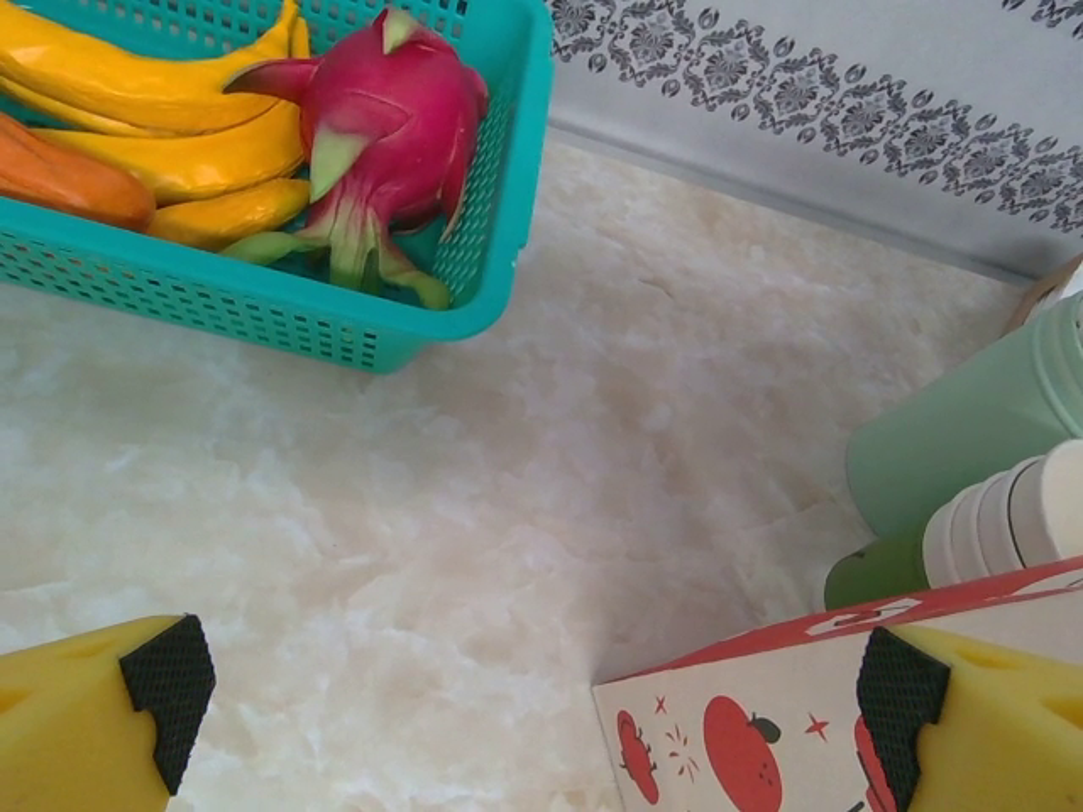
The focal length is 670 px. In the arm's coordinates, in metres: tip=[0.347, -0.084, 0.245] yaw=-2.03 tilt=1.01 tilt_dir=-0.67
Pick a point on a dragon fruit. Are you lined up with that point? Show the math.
Dragon fruit: at (393, 109)
Spot straight below the gripper: (360, 743)
Gap right in the picture ≈ -0.031 m, after correcting for the viewing angle (in raw pixels, the point is right of the landing spot)
Gap up in the picture ≈ 0.276 m
Picture right, in the arm's axes = (cos(yaw), sin(yaw)) = (cos(-2.03), sin(-2.03)) = (-0.443, -0.896)
Picture up, in the arm's axes = (-sin(yaw), cos(yaw)) = (0.896, -0.443)
Move = gap right × picture right + gap up × picture up = -0.031 × (-0.443, -0.896) + 0.276 × (0.896, -0.443) = (0.261, -0.094) m
Target = tip + move = (0.347, -0.084) + (0.261, -0.094) = (0.608, -0.178) m
Distance to move = √(0.261² + (-0.094)²) = 0.277 m
Lined up (within 0.02 m)? 0.277 ≥ 0.02, so no
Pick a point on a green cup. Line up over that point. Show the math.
Green cup: at (889, 567)
Spot straight below the gripper: (360, 743)
Gap right in the picture ≈ 0.237 m
Gap up in the picture ≈ 0.079 m
Picture right, in the arm's axes = (cos(yaw), sin(yaw)) = (cos(-2.03), sin(-2.03)) = (-0.443, -0.896)
Picture up, in the arm's axes = (-sin(yaw), cos(yaw)) = (0.896, -0.443)
Move = gap right × picture right + gap up × picture up = 0.237 × (-0.443, -0.896) + 0.079 × (0.896, -0.443) = (-0.034, -0.247) m
Target = tip + move = (0.347, -0.084) + (-0.034, -0.247) = (0.313, -0.331) m
Distance to move = √((-0.034)² + (-0.247)²) = 0.249 m
Lined up before the move (within 0.02 m)? 0.249 ≥ 0.02, so no
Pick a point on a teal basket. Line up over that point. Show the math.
Teal basket: at (486, 38)
Spot straight below the gripper: (360, 743)
Gap right in the picture ≈ 0.016 m
Gap up in the picture ≈ 0.385 m
Picture right, in the arm's axes = (cos(yaw), sin(yaw)) = (cos(-2.03), sin(-2.03)) = (-0.443, -0.896)
Picture up, in the arm's axes = (-sin(yaw), cos(yaw)) = (0.896, -0.443)
Move = gap right × picture right + gap up × picture up = 0.016 × (-0.443, -0.896) + 0.385 × (0.896, -0.443) = (0.338, -0.185) m
Target = tip + move = (0.347, -0.084) + (0.338, -0.185) = (0.685, -0.269) m
Distance to move = √(0.338² + (-0.185)²) = 0.385 m
Lined up before the move (within 0.02 m)? 0.385 ≥ 0.02, so no
